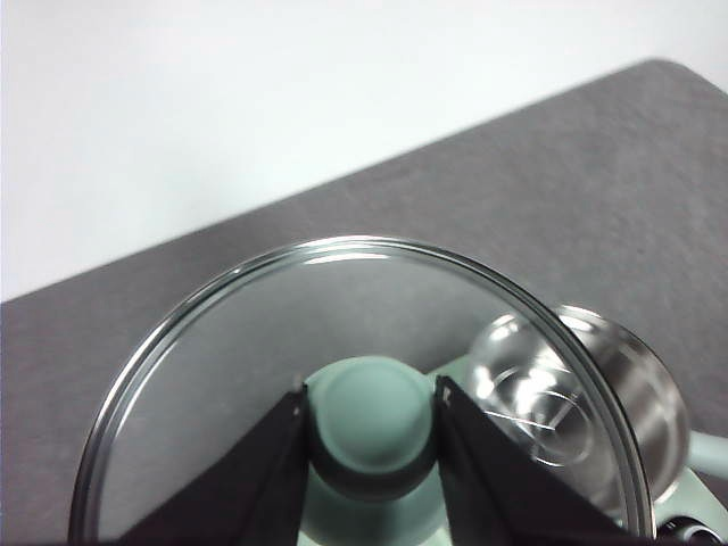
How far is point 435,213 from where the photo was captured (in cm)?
65.7

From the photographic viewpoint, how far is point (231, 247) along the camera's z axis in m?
0.62

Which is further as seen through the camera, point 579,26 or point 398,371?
point 579,26

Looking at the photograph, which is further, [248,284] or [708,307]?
[708,307]

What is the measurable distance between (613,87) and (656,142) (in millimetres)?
133

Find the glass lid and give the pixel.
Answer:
[341,341]

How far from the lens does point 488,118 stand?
0.77 meters

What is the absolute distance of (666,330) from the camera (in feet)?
1.87

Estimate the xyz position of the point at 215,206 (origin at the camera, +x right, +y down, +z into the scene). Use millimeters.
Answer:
(-189, -81, 622)

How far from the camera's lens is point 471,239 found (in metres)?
0.64

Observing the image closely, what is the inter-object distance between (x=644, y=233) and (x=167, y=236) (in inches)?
22.99

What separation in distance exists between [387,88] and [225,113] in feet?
0.66

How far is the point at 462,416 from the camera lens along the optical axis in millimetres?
99

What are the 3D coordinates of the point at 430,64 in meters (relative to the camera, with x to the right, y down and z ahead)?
(0.071, -0.257, 0.635)

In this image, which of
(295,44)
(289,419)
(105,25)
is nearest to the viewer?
(289,419)

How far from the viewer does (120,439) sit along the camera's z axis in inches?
5.85

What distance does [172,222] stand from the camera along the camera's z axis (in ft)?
1.99

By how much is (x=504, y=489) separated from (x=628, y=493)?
0.291 feet
